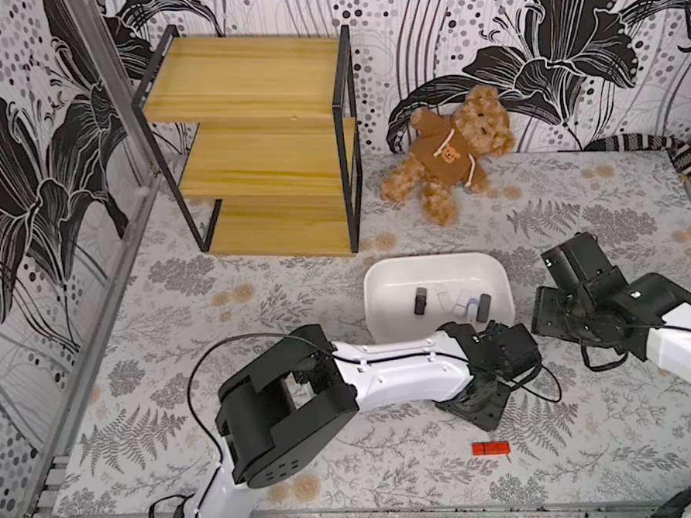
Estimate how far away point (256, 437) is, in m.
0.491
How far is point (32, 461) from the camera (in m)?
0.887
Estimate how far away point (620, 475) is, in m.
0.822
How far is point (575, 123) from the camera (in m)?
1.217
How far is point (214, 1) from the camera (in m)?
0.994
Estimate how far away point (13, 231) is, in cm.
83.3
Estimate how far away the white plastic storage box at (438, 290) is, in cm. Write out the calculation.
Endpoints: (365, 299), (512, 281)
Actual span ≈ 25.7 cm
Span in pixels = √((512 - 365)² + (299 - 281)²) = 148 px
Focal length ≈ 570 px
Depth = focal length · actual span / span in pixels = 570 · 25.7 / 148 = 99.0 cm
